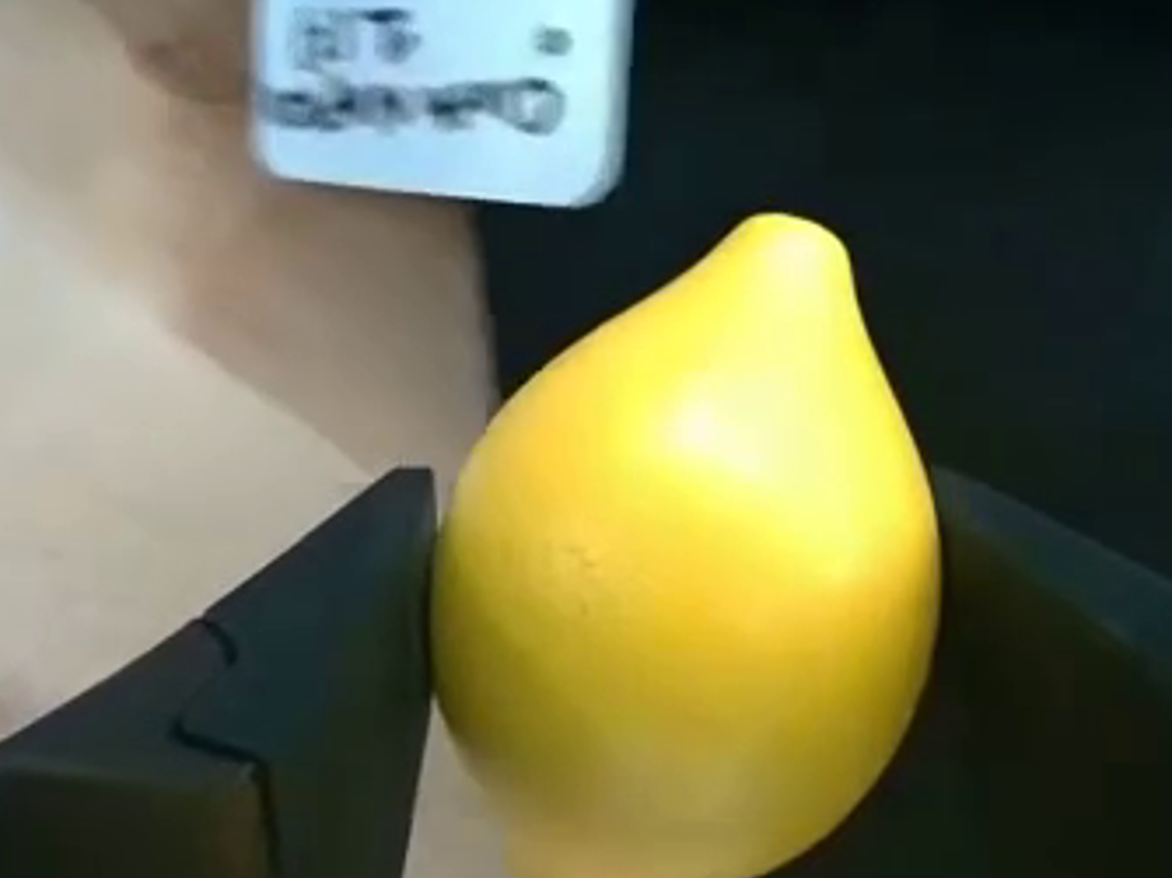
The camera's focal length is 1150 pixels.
**Question:** How wide is the yellow lemon from the gripper's point of view in millimetres? Number only.
**Answer:** 44

**Question:** Report the depth value at the yellow lemon. (in millimetres) Number only.
**Answer:** 84

